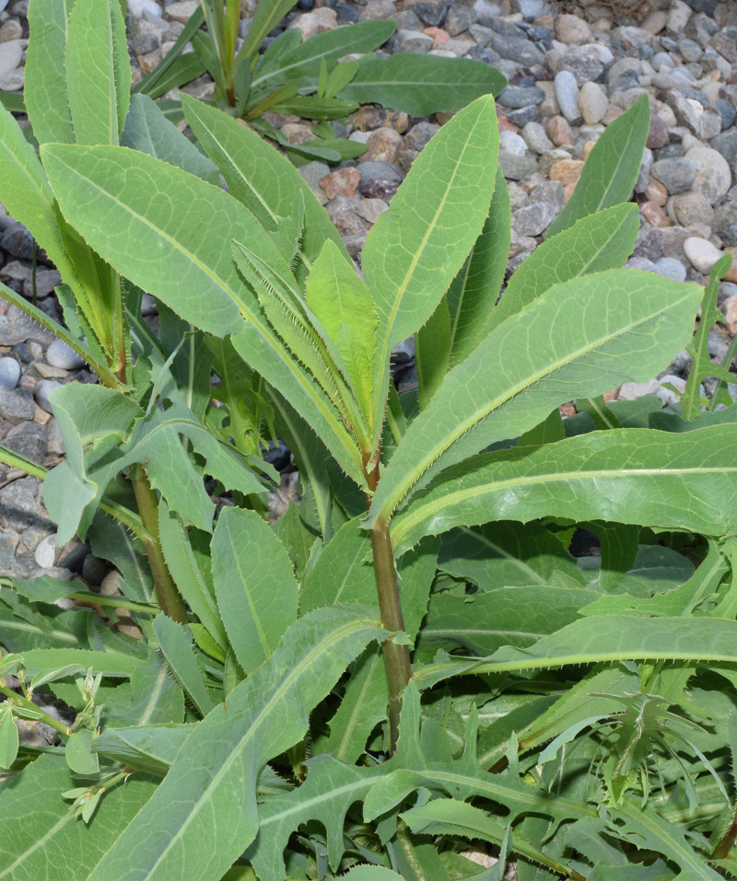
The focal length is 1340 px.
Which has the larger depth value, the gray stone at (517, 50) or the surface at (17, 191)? The gray stone at (517, 50), I'd say.
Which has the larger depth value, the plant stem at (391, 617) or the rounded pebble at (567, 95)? The rounded pebble, I'd say.
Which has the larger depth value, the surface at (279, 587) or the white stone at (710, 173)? The white stone at (710, 173), I'd say.
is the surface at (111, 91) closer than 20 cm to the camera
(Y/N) N.
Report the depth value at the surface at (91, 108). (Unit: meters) 0.451 m from the camera.
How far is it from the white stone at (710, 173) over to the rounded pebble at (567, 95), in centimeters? Close to 9.6 cm.
